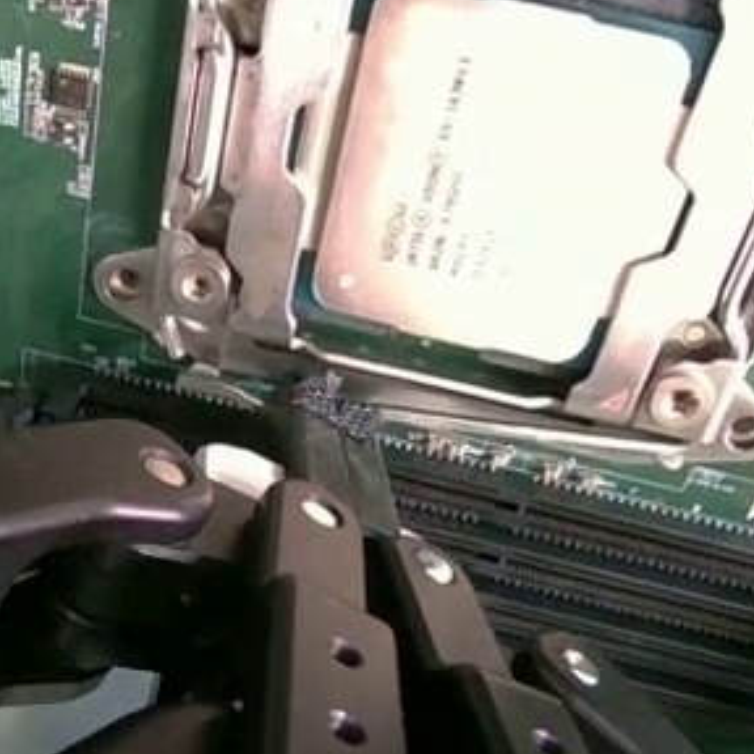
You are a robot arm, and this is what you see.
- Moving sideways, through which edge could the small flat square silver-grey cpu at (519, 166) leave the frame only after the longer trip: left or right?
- Left.
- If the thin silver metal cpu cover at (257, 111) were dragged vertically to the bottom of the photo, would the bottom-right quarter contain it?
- No.
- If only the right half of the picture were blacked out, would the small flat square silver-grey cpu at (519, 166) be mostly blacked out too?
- Yes.
